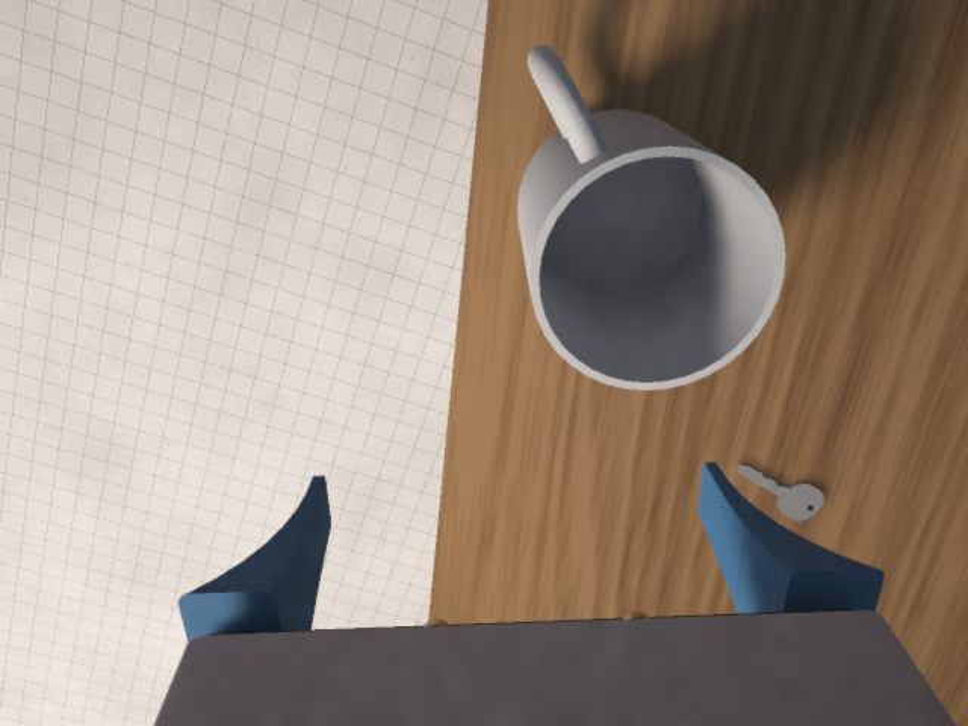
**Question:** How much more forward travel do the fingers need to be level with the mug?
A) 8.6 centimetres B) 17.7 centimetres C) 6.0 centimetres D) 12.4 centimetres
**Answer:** B)

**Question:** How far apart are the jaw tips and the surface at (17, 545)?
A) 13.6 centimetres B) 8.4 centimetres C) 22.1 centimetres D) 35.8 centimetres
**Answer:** D)

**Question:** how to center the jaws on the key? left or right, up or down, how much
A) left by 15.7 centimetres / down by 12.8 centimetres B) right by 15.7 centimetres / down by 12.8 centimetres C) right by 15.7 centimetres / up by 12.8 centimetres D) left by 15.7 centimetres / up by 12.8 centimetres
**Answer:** B)

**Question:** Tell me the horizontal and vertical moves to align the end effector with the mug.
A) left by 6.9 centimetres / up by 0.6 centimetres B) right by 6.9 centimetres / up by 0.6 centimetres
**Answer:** B)

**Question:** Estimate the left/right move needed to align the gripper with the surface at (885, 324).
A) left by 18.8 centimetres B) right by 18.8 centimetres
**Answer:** B)

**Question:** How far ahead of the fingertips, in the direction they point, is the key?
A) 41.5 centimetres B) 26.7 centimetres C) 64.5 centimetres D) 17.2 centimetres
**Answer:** D)

